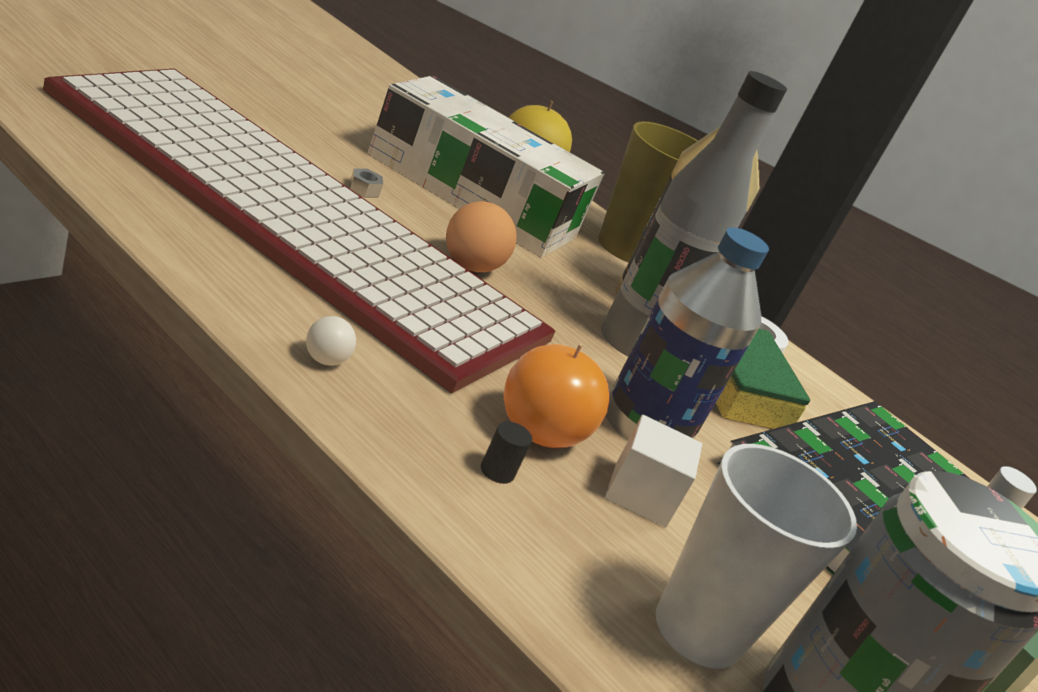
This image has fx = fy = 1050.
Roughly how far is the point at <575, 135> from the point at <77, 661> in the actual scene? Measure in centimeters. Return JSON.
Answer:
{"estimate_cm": 254.1}
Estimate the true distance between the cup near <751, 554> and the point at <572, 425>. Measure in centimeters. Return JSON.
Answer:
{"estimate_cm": 16.5}
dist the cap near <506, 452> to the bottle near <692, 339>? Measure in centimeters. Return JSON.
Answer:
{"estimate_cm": 14.9}
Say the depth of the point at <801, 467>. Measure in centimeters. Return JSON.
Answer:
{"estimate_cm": 57.2}
